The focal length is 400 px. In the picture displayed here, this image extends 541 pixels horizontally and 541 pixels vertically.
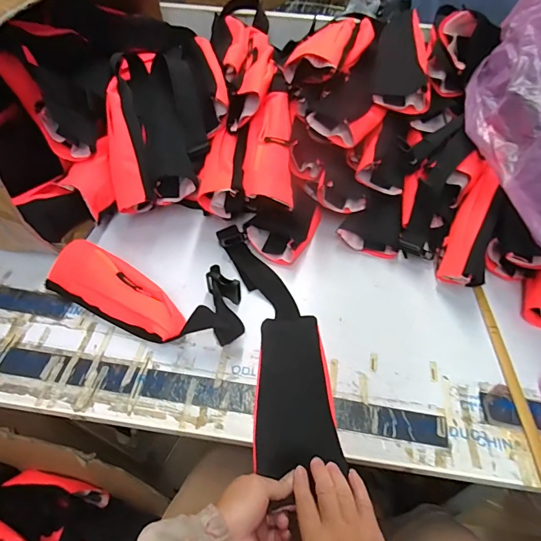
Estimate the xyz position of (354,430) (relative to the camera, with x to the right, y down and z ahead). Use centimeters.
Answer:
(10.5, 19.9, 50.1)

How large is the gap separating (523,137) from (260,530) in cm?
58.4

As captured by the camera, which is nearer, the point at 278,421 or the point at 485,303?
the point at 278,421

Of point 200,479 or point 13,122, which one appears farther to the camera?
point 13,122

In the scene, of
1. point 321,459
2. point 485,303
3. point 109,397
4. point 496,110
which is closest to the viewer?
point 321,459

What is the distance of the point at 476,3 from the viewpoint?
166.2 cm

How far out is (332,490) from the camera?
402mm

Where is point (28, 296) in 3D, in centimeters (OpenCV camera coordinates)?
(-37.1, 3.9, 61.5)

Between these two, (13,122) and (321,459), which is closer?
(321,459)

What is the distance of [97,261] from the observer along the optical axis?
597mm

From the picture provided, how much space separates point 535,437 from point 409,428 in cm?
15.2

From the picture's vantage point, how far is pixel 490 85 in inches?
23.45

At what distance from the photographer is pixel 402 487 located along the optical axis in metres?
0.99

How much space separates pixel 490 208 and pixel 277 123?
0.36 m

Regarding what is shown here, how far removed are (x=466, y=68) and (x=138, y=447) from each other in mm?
923

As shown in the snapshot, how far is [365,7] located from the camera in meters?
1.90

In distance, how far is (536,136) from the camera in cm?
49.6

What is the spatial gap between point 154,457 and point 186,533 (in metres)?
0.70

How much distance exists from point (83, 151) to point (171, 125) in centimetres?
14.5

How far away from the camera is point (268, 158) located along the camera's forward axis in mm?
642

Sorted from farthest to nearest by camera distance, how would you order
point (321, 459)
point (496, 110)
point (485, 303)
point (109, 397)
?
point (485, 303) > point (496, 110) > point (109, 397) > point (321, 459)

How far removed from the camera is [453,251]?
2.035 feet

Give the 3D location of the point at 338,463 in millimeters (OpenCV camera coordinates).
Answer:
(76, 216, 449)
